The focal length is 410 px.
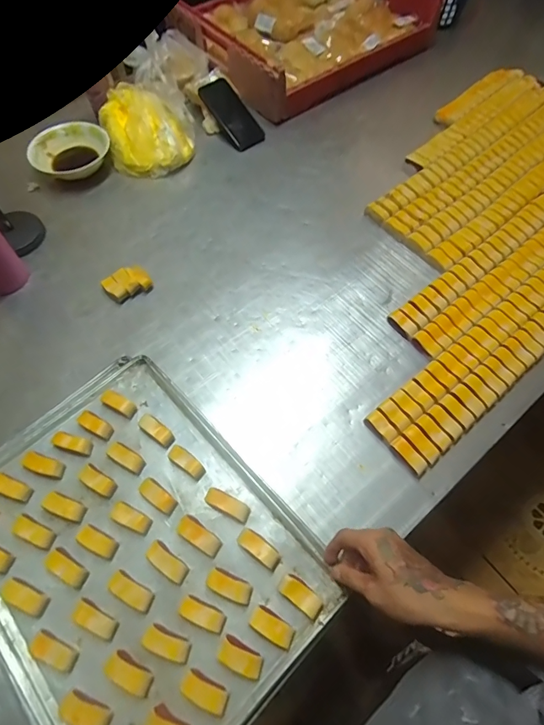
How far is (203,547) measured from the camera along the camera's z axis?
1.677 ft

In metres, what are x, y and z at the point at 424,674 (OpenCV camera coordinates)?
(0.166, 0.340, 0.443)

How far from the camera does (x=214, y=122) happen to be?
91.5 centimetres

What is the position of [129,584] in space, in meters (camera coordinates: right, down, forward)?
(-0.175, 0.271, 0.498)

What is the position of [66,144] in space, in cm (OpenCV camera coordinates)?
(-45.5, -48.2, 90.0)

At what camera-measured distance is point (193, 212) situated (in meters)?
0.84

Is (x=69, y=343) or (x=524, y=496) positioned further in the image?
(x=524, y=496)

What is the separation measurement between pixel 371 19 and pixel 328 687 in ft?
5.72

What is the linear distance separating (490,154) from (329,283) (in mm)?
468

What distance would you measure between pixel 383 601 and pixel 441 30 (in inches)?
54.12

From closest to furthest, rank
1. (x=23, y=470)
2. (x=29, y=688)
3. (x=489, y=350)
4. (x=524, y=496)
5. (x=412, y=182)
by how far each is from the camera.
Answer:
(x=29, y=688) → (x=23, y=470) → (x=489, y=350) → (x=412, y=182) → (x=524, y=496)

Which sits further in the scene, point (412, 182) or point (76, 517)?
point (412, 182)

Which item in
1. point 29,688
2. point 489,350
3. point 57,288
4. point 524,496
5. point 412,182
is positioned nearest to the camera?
point 29,688

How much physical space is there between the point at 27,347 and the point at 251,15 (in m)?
0.99

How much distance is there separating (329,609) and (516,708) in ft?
0.68

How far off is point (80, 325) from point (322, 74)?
0.79m

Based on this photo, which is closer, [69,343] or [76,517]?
[76,517]

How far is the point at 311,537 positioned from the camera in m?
0.53

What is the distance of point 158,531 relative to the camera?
535 mm

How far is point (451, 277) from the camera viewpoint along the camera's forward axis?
0.72m

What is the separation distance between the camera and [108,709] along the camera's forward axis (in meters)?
0.45

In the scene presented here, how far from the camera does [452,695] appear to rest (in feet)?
1.29

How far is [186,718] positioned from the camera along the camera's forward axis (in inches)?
17.56
